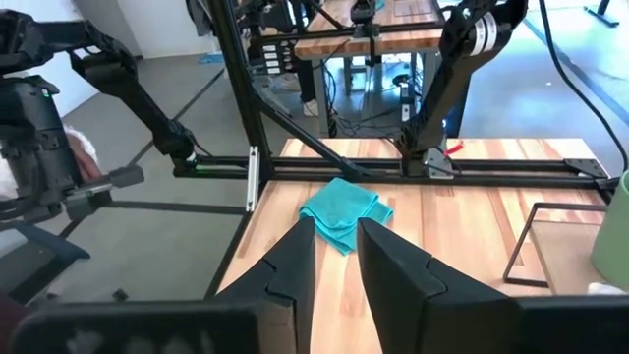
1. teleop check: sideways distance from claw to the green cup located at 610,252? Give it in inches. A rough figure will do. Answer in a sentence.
For the fingers to line up with the green cup located at 610,252, the hand should shift 13 inches right.
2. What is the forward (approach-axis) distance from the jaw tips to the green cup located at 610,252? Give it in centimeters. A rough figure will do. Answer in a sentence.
Moving straight along its axis, the tool tip reaches the level of the green cup located at 610,252 after 20 centimeters.
